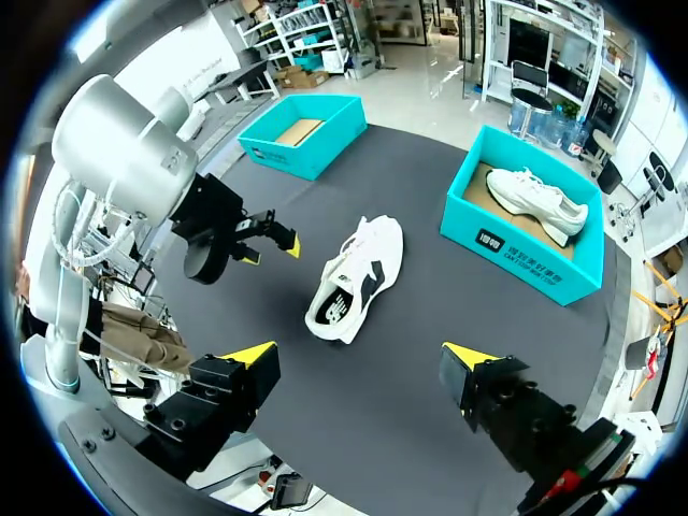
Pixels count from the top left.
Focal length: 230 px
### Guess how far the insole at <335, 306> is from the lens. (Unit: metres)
0.438 metres

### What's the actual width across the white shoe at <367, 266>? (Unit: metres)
0.113 metres

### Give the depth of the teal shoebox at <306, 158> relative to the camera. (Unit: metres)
0.567 metres

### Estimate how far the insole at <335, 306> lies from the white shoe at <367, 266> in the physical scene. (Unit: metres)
0.103 metres

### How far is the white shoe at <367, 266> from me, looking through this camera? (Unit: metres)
0.420 metres

